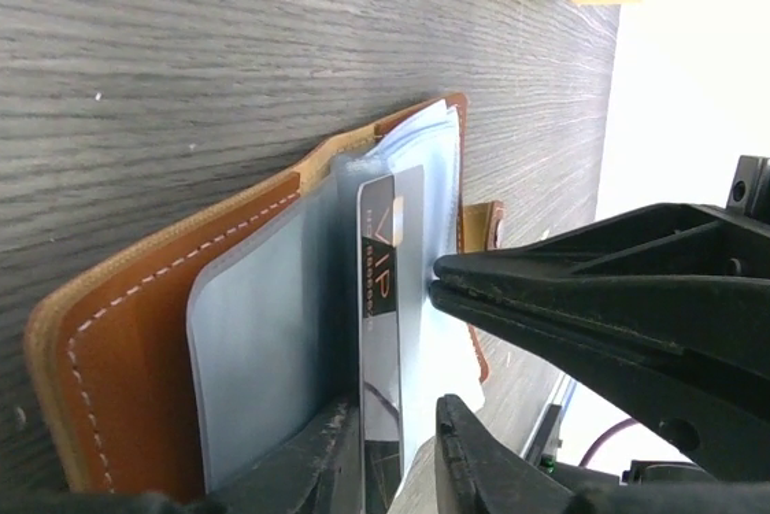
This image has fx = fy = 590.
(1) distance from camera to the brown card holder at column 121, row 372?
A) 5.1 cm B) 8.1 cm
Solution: B) 8.1 cm
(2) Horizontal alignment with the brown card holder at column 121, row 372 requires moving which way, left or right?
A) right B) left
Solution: B) left
